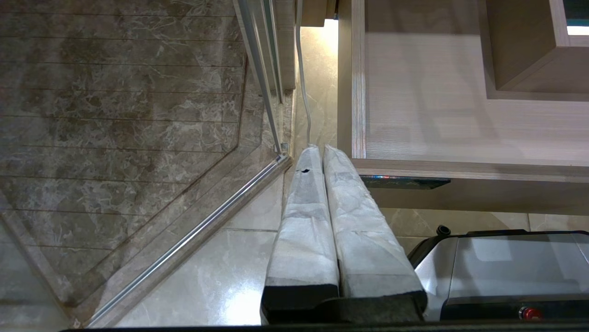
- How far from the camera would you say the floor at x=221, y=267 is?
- 26.9 inches
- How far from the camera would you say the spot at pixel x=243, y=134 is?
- 29.9 inches
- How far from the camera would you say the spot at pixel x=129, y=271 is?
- 25.9 inches
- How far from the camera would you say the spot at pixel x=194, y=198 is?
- 27.8 inches
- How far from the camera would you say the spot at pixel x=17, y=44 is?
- 33.1 inches
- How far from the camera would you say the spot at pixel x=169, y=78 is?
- 31.4 inches
